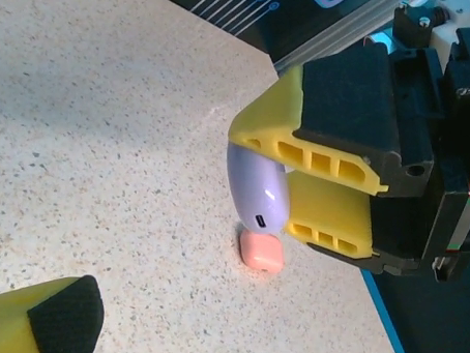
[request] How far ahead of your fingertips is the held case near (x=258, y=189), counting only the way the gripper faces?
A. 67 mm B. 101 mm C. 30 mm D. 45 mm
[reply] A
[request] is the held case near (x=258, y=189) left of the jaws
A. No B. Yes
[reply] B
